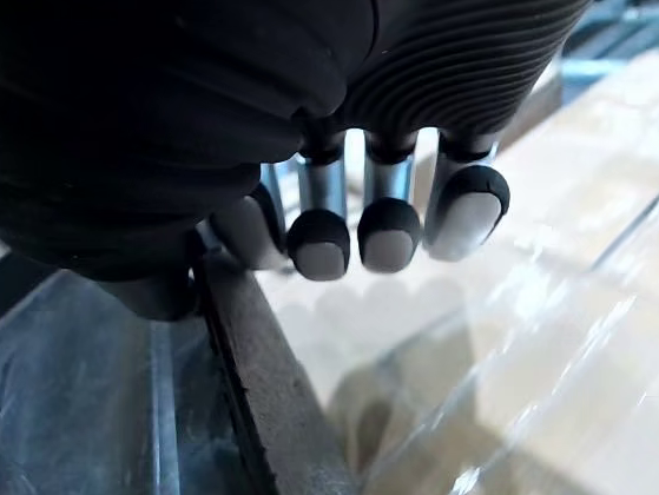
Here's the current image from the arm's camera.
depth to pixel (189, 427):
118 mm
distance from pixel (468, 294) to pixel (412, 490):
84 mm
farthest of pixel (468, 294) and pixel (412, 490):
Pixel (468, 294)
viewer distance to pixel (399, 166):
108 mm
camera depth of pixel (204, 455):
107 mm
